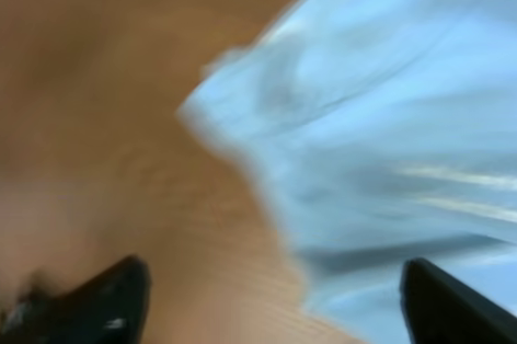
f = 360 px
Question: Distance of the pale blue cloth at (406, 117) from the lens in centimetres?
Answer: About 26.4 cm.

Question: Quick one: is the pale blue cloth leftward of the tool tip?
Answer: No.

